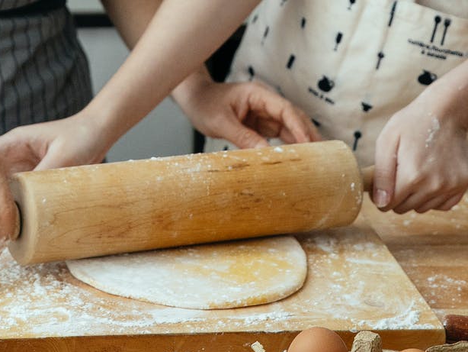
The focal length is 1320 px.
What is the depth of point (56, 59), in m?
1.393
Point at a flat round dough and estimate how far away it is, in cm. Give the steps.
Position in the image: (201, 272)
Endpoints: (75, 276), (305, 269)
Size in the image = √((305 - 75)² + (276 - 269)²) = 230 px
Real size ≈ 18.7 cm
Depth = focal length × real size / size in the image = 1320 × 18.7 / 230 = 107.3 cm
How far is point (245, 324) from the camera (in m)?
0.985
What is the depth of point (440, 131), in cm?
117.5
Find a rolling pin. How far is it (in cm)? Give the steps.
Position in the image: (184, 201)
Endpoints: (23, 220), (363, 182)
Size in the image = √((363 - 23)² + (220 - 182)²) = 342 px
Real size ≈ 28.6 cm
Depth = focal length × real size / size in the image = 1320 × 28.6 / 342 = 110.4 cm
